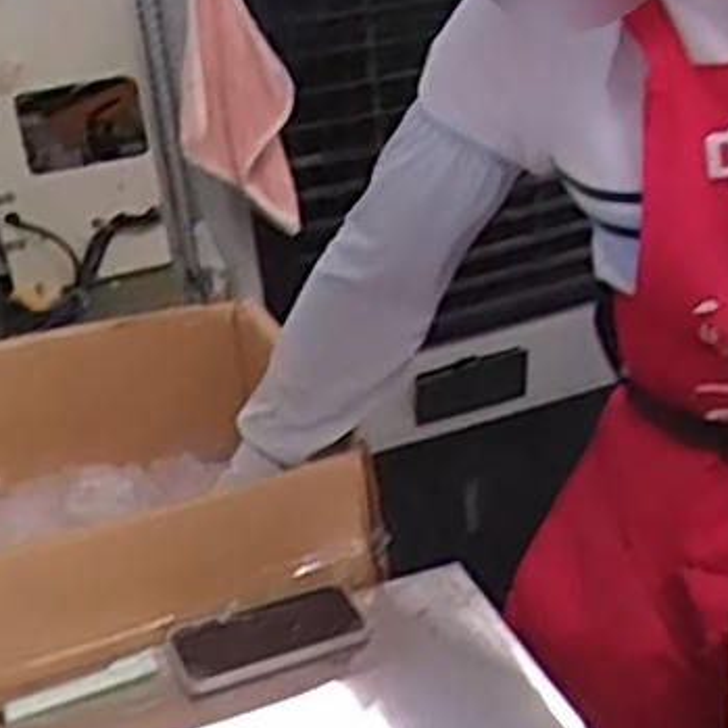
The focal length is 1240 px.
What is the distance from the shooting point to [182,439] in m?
1.386

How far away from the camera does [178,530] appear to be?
3.292 feet

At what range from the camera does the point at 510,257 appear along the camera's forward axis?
2.044m

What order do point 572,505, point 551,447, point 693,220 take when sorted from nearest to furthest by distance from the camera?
point 693,220, point 572,505, point 551,447

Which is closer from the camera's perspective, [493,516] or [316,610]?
[316,610]

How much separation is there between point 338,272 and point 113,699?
37.7 cm

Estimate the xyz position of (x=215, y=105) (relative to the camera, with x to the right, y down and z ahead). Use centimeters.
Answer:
(-18.8, -32.9, 160.0)

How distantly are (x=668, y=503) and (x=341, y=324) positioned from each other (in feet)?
0.997

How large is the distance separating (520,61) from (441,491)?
1473 mm

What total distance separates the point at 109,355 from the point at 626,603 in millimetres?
655

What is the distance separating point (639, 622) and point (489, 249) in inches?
46.61

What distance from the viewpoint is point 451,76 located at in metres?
0.876

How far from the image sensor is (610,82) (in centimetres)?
77.3

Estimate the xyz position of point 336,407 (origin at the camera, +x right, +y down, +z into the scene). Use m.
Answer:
(-0.023, 0.037, 1.041)

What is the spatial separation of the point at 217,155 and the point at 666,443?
0.885 metres

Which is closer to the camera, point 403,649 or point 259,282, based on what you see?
point 403,649

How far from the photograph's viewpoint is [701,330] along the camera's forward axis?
77.7 cm

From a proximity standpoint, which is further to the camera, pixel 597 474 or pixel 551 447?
pixel 551 447

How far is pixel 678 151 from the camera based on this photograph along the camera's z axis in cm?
76.0

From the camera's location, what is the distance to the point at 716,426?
0.869 m

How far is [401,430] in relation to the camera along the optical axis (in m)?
2.050

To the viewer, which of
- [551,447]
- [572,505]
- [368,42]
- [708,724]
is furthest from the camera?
[551,447]

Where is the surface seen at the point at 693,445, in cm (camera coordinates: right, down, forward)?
(24.5, 6.0, 91.6)
